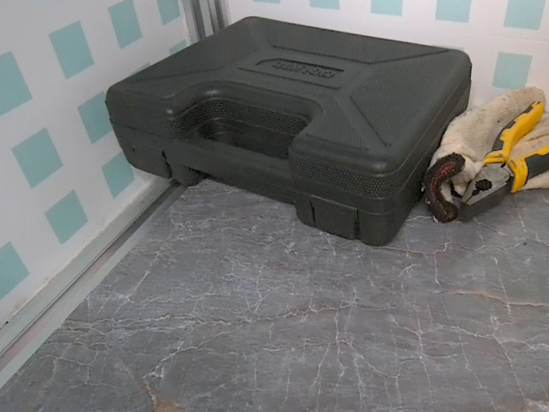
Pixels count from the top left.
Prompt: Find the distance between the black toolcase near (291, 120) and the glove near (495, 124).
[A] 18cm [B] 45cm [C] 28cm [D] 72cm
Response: A

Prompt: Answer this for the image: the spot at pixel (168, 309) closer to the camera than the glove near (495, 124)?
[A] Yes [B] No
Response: A

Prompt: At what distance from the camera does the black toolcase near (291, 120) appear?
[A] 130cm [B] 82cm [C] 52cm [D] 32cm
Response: D

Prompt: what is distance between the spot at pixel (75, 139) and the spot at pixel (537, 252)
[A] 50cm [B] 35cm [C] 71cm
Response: B

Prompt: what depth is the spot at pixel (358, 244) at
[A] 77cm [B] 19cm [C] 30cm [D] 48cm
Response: C

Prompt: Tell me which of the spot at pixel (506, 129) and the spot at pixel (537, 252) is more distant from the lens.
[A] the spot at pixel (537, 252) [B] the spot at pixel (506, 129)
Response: B

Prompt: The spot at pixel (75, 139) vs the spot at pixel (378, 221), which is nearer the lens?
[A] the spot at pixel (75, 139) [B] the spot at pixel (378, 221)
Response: B

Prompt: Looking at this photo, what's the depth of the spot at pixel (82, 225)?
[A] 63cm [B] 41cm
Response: B

